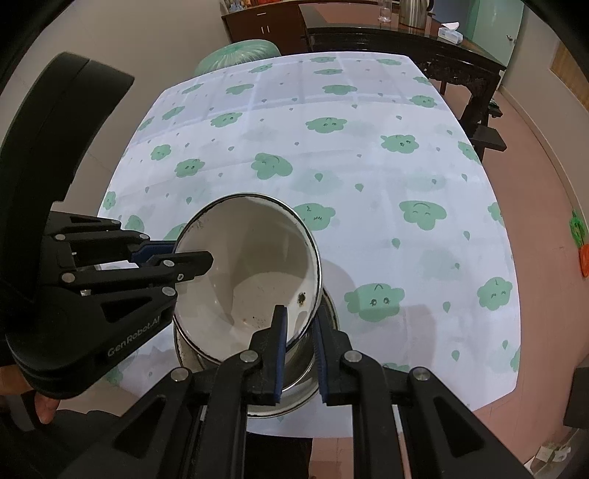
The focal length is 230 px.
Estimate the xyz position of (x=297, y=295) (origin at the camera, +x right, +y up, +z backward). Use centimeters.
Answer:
(0.0, -3.0, -16.0)

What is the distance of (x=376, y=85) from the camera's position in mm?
360

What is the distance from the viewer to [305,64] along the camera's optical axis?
42.4 centimetres

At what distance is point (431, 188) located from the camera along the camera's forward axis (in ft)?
0.888

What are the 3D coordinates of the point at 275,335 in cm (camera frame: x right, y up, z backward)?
(-0.9, -3.5, -9.3)

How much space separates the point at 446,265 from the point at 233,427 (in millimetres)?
281

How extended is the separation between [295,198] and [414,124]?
26.2 cm

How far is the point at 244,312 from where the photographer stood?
166 millimetres

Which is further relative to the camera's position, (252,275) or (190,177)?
(190,177)

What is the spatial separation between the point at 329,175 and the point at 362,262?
0.131 metres

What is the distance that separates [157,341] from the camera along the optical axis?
0.839 ft

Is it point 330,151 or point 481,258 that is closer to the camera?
point 481,258

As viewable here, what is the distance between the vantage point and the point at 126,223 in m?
0.337

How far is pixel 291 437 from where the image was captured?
19.2 cm

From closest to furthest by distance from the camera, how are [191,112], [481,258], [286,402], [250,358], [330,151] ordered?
1. [250,358]
2. [286,402]
3. [481,258]
4. [330,151]
5. [191,112]

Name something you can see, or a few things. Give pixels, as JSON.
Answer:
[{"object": "metal bowl", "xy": [295, 387]}, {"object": "dark wooden table", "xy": [405, 41]}, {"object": "green bag", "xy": [239, 52]}]

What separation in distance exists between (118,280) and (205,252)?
77 millimetres

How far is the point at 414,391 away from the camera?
5.6 centimetres
